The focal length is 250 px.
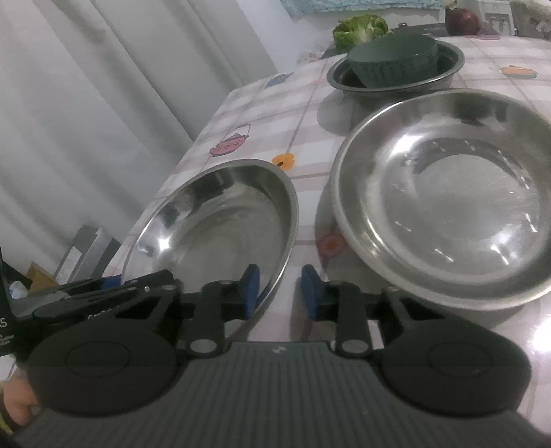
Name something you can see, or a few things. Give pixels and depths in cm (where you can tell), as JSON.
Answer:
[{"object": "red onion", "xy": [461, 20]}, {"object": "steel basin", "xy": [447, 74], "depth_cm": 17.6}, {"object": "dark green bowl", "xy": [393, 62], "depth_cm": 21.1}]

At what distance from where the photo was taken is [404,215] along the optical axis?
16.9cm

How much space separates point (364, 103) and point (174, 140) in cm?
123.9

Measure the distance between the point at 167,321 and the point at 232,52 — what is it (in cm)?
186.5

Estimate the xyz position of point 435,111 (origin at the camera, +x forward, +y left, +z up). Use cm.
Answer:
(18.9, -14.0, 8.8)

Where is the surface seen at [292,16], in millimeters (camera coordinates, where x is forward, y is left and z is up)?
(1673, -99, 1586)

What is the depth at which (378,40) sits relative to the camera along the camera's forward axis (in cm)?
27.5

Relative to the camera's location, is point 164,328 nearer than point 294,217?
Yes

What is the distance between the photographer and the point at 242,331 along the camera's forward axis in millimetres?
164

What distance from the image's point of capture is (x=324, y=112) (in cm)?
31.6

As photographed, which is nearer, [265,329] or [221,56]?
[265,329]

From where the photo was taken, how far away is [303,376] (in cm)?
4.6

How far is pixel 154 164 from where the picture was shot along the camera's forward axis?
1.189m

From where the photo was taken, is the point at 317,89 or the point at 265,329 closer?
the point at 265,329

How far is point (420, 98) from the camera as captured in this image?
19.2cm

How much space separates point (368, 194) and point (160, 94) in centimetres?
134.9

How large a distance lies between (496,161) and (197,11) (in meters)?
1.836

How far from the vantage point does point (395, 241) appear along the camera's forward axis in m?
0.158
